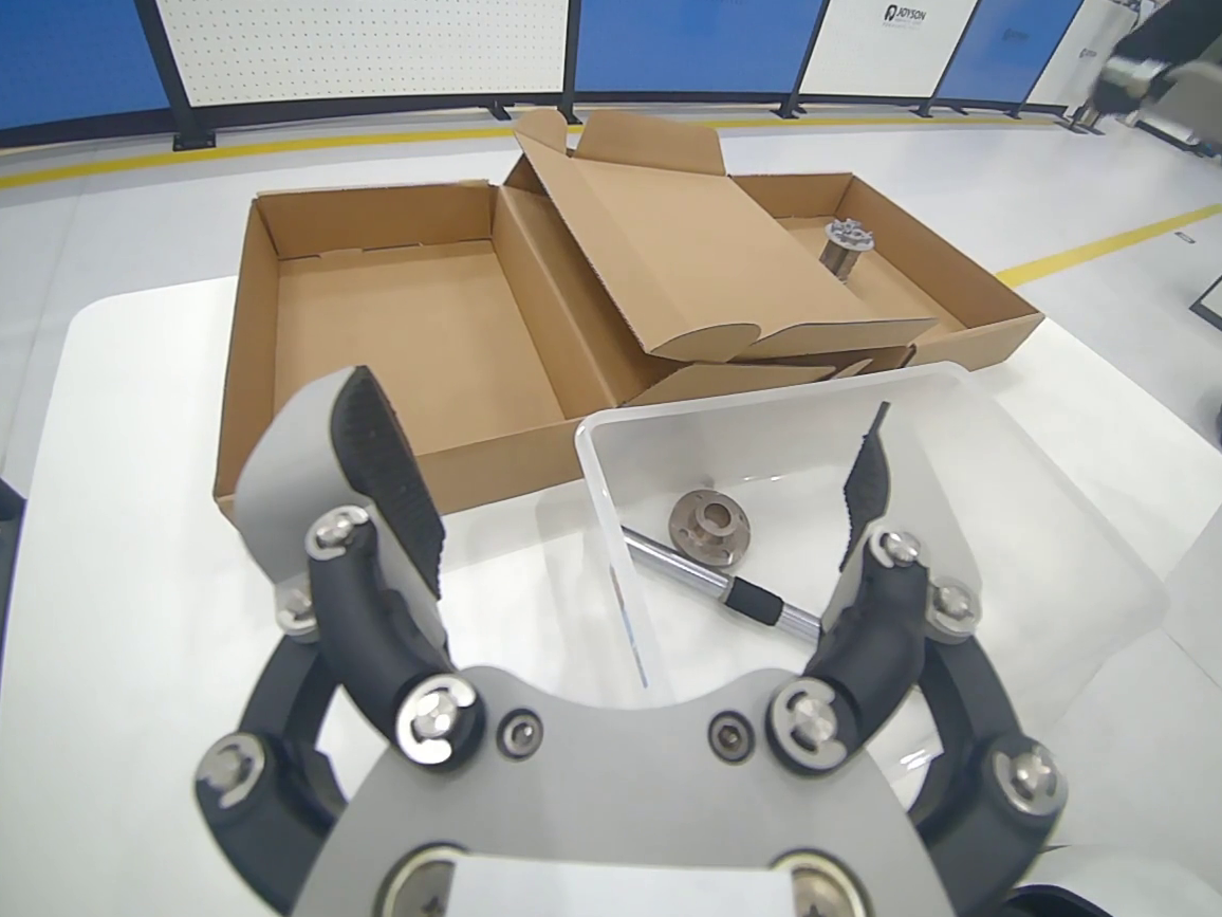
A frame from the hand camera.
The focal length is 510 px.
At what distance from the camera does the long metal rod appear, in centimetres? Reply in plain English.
It's about 32.4 centimetres away.
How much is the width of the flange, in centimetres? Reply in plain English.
I'd estimate 5.6 centimetres.
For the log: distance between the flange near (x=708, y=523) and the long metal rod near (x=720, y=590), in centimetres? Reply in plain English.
Around 4.4 centimetres.
